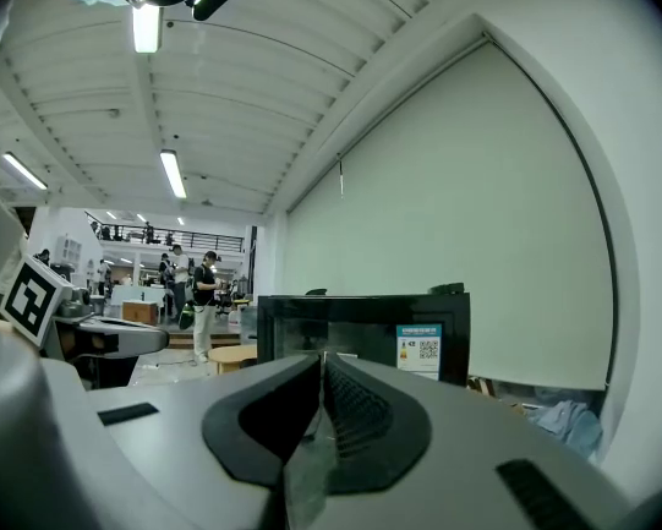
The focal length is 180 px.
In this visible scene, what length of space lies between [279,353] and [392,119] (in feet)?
5.770

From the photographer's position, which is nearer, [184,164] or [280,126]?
[280,126]

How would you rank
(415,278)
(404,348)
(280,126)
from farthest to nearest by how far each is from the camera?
(280,126) > (415,278) > (404,348)

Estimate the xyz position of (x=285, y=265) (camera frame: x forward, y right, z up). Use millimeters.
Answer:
(3095, -774, 0)

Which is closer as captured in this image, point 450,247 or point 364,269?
point 450,247

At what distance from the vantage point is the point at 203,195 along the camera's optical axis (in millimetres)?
2968

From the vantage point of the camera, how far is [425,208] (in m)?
1.036

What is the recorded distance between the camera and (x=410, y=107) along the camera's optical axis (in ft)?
3.566

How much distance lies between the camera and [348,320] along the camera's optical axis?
0.293 m

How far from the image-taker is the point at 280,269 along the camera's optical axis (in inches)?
122.02

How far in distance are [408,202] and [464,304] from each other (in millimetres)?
1075

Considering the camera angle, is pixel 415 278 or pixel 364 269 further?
pixel 364 269

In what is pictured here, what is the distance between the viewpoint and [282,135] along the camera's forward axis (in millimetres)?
1921

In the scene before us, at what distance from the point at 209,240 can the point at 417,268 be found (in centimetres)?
489.1

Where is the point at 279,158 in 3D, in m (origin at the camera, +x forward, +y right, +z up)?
(2.318, -0.713, 1.491)

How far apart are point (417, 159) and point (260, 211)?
11.521 ft

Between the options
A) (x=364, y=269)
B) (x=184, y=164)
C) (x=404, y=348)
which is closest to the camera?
(x=404, y=348)

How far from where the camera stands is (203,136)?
1.725m

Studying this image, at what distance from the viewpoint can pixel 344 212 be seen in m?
1.761

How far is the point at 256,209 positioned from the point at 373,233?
3198 millimetres

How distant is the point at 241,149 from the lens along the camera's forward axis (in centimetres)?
207.3

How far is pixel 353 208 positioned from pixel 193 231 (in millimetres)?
4560

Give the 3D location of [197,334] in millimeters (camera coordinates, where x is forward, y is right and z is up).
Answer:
(2266, -1959, -1033)
